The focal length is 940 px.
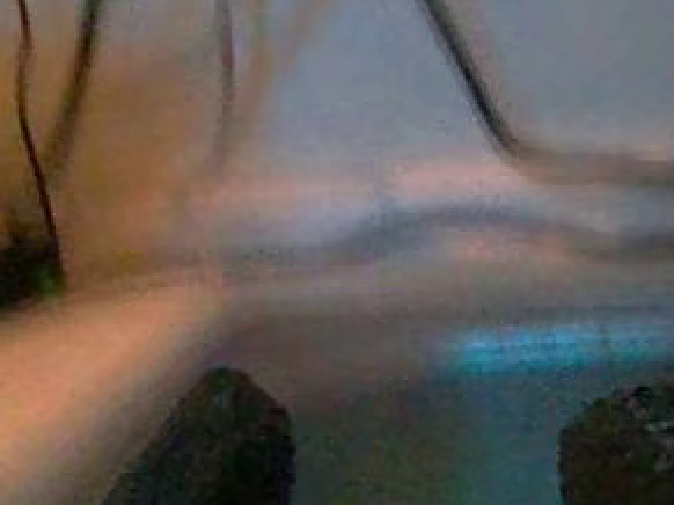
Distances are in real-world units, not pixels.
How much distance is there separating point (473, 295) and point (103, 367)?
163 millimetres

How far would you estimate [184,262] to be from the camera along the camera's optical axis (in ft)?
1.60

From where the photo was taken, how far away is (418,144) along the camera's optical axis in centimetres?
44.1

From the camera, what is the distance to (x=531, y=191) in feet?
1.39

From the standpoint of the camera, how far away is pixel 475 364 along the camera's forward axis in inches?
14.24

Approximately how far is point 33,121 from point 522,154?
0.25 m

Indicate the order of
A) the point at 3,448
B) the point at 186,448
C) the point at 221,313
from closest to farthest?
1. the point at 186,448
2. the point at 3,448
3. the point at 221,313

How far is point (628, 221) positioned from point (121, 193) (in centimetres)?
26.0

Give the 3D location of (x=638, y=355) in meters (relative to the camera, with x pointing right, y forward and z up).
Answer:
(0.114, 0.343, -0.039)

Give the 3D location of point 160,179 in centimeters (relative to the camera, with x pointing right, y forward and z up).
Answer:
(-9.2, 49.1, 3.7)

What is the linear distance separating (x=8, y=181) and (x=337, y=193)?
7.19 inches

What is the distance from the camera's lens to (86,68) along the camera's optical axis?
471mm

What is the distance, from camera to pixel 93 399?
1.229ft

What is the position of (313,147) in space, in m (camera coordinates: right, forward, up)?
(-0.011, 0.460, 0.050)

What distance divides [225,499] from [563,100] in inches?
14.07

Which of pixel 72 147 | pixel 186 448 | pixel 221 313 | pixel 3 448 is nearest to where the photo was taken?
pixel 186 448

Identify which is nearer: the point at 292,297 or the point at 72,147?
the point at 292,297

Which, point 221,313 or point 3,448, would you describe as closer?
point 3,448

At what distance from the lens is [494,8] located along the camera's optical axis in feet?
1.31

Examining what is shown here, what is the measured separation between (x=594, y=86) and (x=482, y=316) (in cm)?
11.2

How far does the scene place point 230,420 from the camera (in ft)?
0.29

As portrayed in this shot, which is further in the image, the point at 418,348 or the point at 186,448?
the point at 418,348

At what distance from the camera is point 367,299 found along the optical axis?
410 millimetres
